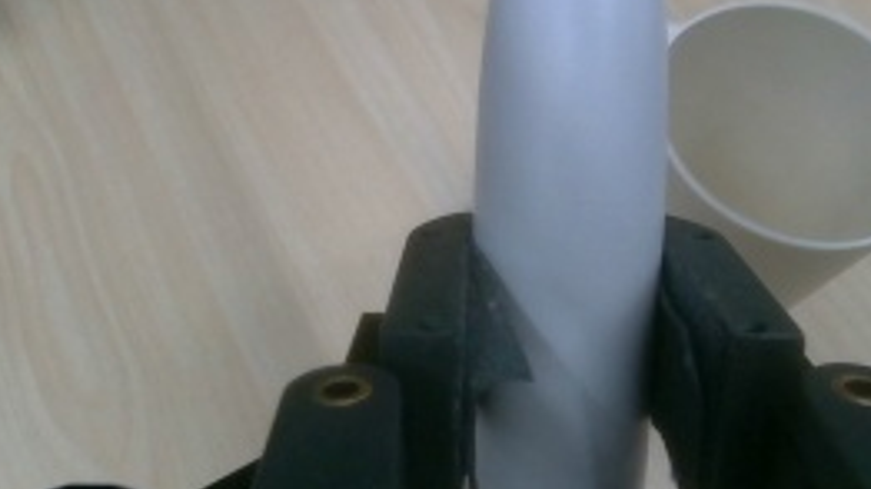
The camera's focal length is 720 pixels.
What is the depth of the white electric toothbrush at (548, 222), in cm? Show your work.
Actual size ≈ 2.4 cm
Edges: (473, 219), (662, 227)
Size in pixels = √((662 − 473)² + (227 − 219)²) = 189 px
Depth = focal length × actual size ÷ size in pixels = 720 × 2.4 ÷ 189 = 9.1 cm
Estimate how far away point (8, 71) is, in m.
0.29
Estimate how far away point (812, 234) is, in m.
0.22
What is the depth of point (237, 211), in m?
0.27
